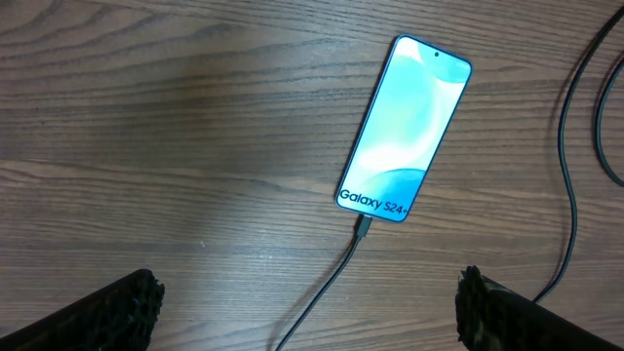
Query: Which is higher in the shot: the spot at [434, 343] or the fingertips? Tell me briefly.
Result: In the shot, the fingertips appear higher than the spot at [434, 343].
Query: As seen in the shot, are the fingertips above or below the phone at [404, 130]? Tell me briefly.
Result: The fingertips appear below the phone at [404, 130] in the shot.
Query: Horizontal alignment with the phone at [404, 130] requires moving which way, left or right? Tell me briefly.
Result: right
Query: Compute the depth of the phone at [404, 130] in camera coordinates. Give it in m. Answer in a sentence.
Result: That's 0.286 metres.
